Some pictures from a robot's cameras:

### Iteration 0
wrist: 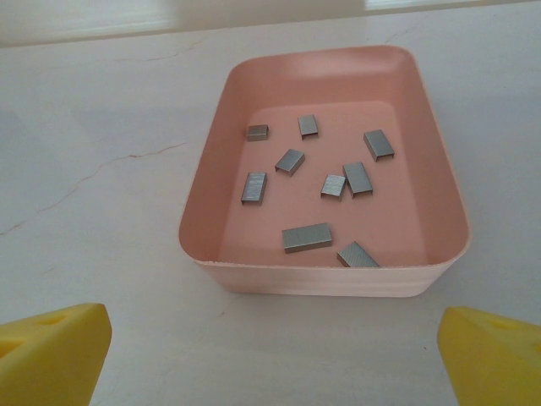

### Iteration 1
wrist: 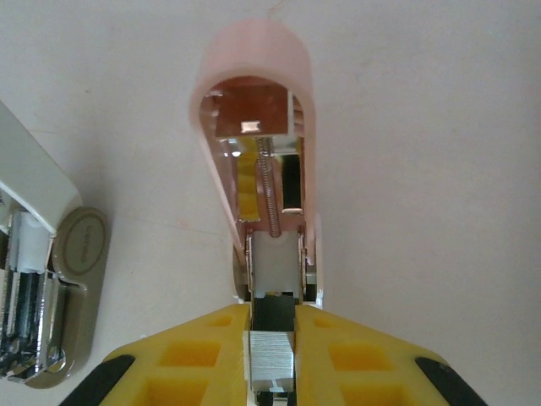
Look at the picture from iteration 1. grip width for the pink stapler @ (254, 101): 2 cm
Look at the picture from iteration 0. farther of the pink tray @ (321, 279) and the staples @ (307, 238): The staples
